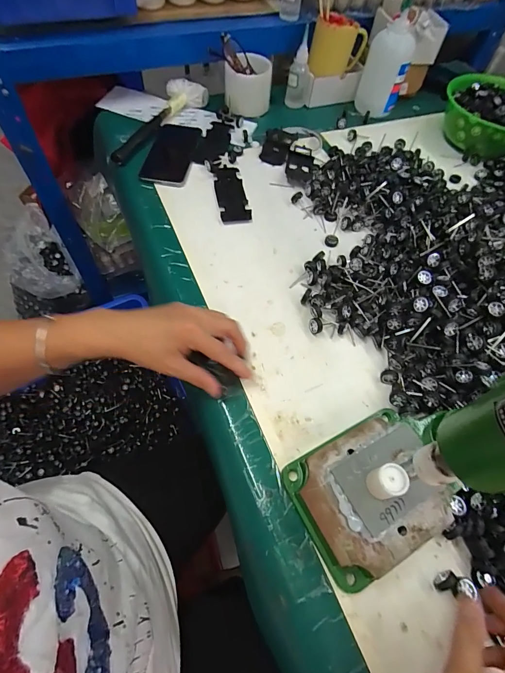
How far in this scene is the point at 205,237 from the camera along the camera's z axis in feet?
1.654

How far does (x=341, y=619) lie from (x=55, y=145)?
1.068 m

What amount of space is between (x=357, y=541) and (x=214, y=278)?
34.0 centimetres

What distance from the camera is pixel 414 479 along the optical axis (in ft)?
1.044

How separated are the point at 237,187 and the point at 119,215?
40.2cm

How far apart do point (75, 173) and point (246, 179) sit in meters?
0.433

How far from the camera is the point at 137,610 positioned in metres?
0.318

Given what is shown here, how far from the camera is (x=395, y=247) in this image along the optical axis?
0.497 meters

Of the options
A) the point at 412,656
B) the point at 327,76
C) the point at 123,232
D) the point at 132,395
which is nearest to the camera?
the point at 412,656

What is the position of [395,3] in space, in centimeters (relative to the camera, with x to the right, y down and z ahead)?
(28.7, -66.7, 69.3)

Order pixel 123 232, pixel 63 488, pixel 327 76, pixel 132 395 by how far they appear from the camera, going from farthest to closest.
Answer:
pixel 132 395
pixel 123 232
pixel 327 76
pixel 63 488

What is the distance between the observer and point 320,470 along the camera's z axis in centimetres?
32.5

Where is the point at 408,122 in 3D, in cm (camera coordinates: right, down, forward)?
(32.1, -44.3, 71.4)

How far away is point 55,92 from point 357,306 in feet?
2.589

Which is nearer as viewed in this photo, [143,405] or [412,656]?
[412,656]

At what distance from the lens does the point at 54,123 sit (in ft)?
2.631

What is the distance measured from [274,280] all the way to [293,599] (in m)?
0.353

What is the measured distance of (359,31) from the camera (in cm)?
65.7

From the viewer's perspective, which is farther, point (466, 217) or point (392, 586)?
point (466, 217)

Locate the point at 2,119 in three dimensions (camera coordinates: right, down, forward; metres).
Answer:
(-0.441, -0.383, 0.610)

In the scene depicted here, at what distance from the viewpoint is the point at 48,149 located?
2.835 ft

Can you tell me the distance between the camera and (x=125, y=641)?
0.275 meters

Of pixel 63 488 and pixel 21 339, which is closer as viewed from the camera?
pixel 21 339
